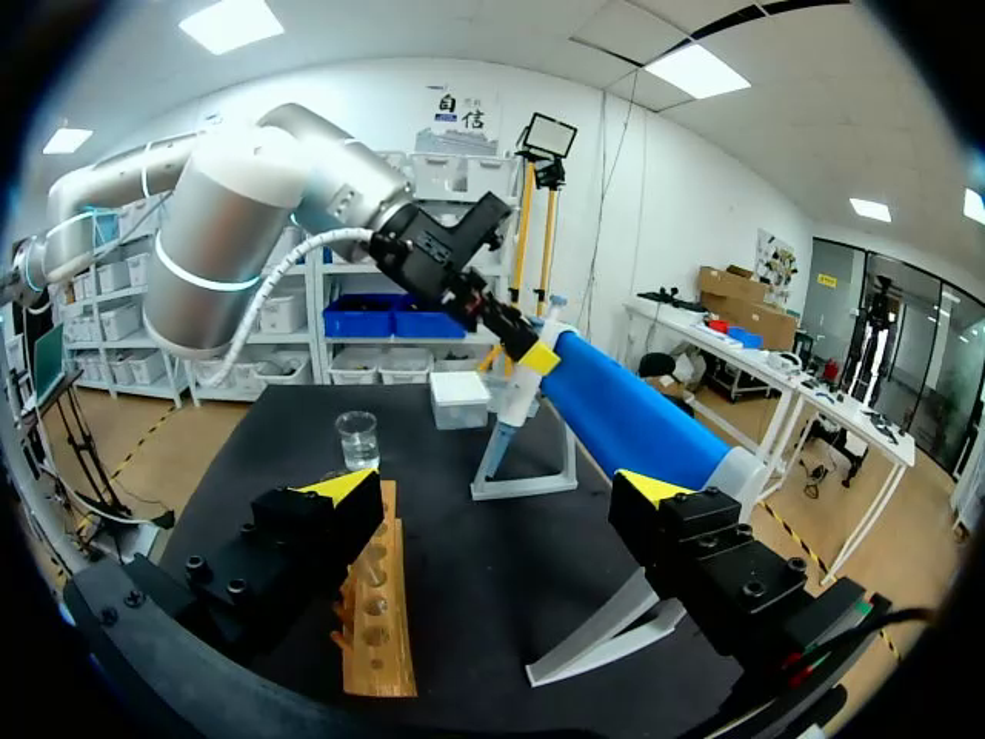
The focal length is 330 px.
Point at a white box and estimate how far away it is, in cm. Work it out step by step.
Pixel: (459, 396)
Edges: (431, 401), (488, 399)
Apparent span = √((488 - 431)² + (401 - 399)²) = 57 px
Real span ≈ 10.7 cm
Depth = focal length × real span / apparent span = 330 × 10.7 / 57 = 61.9 cm
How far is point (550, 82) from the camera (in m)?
1.883
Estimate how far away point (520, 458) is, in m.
0.547
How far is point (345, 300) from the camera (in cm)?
205.8
